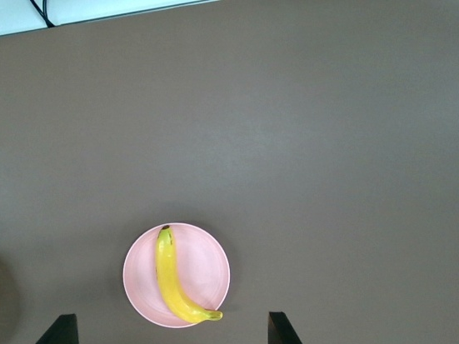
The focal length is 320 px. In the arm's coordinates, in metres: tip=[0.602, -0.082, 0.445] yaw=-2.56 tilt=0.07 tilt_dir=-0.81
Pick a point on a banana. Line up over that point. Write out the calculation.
Banana: pixel (178, 301)
Going straight down, the gripper lands at: (189, 221)
Offset right in the picture ~ -0.021 m
Offset up in the picture ~ -0.141 m
Picture right, in the arm's axes = (cos(yaw), sin(yaw)) = (cos(-2.56), sin(-2.56)) = (-0.836, -0.549)
Picture up, in the arm's axes = (-sin(yaw), cos(yaw)) = (0.549, -0.836)
Move = offset right * picture right + offset up * picture up = -0.021 * (-0.836, -0.549) + (-0.141) * (0.549, -0.836) = (-0.060, 0.129) m
Target = tip + move = (0.602, -0.082) + (-0.060, 0.129) = (0.542, 0.047) m
Distance to move = sqrt((-0.060)**2 + 0.129**2) = 0.142 m
Lined up already (within 0.02 m)? 0.142 >= 0.02, so no
